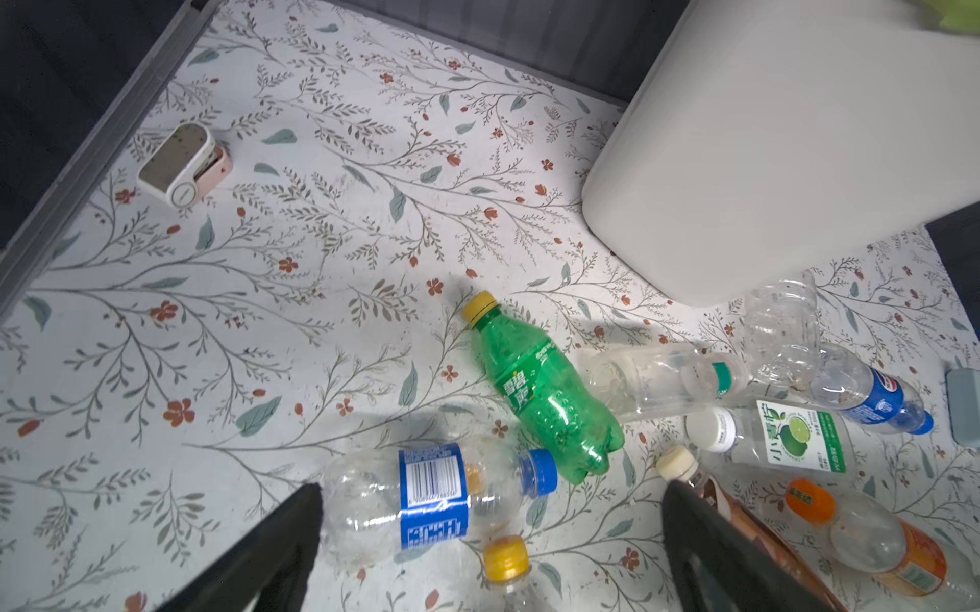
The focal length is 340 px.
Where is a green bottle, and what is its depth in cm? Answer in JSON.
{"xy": [573, 424], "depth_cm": 25.8}
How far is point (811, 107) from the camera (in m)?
0.203
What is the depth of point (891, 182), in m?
0.207
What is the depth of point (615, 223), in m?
0.355
